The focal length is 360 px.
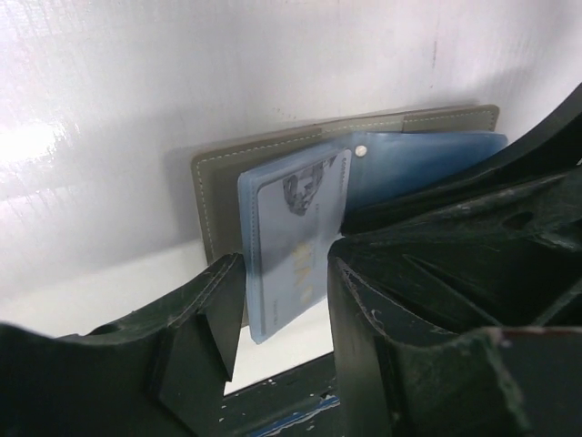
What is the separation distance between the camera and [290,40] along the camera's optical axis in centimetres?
13.2

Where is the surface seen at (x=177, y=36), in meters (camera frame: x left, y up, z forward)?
(0.039, 0.062, 0.118)

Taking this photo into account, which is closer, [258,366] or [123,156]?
[123,156]

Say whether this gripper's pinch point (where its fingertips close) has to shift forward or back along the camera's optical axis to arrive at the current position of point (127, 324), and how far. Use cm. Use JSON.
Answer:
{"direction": "back", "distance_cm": 7.4}

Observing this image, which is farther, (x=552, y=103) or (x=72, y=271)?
(x=552, y=103)

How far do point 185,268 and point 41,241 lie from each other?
0.192 feet

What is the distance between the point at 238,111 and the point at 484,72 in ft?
0.41

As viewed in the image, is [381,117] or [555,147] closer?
[555,147]

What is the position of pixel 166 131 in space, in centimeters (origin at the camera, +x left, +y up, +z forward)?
(4.8, 3.4, 13.3)

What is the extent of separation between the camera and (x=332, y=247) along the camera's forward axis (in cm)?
16.4

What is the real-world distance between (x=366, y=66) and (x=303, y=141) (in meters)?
0.04

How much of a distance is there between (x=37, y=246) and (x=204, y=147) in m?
0.07

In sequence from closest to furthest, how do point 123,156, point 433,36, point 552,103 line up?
point 123,156 → point 433,36 → point 552,103

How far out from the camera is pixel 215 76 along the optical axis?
129 millimetres

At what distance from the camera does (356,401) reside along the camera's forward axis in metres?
0.08

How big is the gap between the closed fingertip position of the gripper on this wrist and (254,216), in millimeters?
26

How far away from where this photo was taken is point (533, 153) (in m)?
0.14

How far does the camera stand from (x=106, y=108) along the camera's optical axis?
0.398 ft

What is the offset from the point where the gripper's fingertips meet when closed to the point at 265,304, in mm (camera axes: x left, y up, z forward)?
(9, -22, 14)

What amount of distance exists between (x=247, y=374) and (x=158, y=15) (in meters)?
0.21

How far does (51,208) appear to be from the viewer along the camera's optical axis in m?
0.13

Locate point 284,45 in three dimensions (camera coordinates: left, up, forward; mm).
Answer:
(4, 66, 132)

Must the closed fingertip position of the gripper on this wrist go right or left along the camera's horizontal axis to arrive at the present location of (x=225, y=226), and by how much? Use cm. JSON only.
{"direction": "left", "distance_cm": 2.7}

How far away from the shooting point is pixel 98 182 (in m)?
0.13

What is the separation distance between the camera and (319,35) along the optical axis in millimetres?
135

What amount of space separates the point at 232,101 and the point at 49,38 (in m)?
0.06

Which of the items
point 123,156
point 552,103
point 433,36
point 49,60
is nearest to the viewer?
point 49,60
